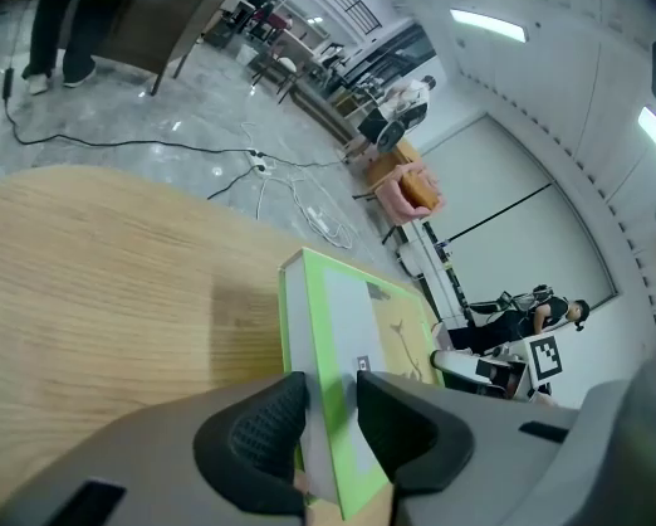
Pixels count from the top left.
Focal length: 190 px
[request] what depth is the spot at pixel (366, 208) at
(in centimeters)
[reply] 235.9 centimeters
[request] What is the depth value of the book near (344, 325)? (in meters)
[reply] 0.120 meters
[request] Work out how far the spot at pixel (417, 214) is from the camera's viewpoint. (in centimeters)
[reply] 196.6 centimeters
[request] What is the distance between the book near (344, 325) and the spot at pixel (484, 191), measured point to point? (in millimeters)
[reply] 3668 millimeters
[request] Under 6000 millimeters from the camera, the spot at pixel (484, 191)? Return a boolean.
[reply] true
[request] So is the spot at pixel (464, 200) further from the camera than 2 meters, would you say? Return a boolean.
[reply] true
